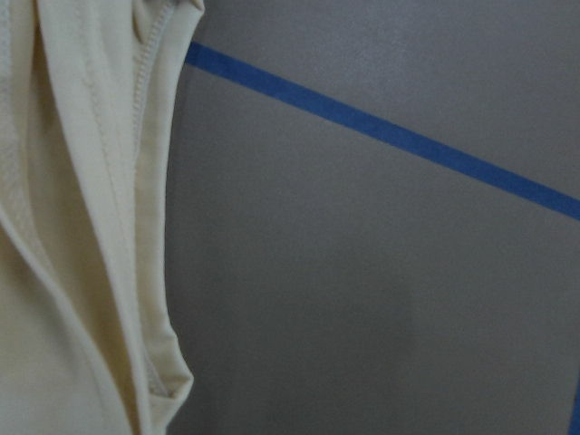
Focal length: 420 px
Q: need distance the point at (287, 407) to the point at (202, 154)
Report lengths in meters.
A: 0.109
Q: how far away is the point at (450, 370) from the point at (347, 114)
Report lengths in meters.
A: 0.125
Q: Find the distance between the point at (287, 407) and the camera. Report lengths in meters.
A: 0.171
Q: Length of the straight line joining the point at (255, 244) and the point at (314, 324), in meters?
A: 0.042
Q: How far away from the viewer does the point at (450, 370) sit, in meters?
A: 0.190
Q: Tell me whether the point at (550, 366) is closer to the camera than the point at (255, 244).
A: No
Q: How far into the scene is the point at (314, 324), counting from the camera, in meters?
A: 0.177
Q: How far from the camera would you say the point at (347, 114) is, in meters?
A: 0.188
